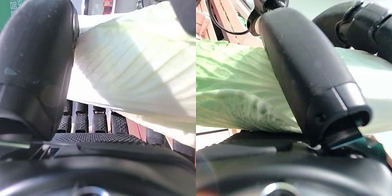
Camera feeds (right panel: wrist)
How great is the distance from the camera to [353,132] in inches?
2.47

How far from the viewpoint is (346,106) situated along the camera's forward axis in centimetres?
5.6

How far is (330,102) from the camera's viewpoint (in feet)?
0.184

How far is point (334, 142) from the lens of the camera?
2.50 inches

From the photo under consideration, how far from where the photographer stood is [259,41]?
595mm
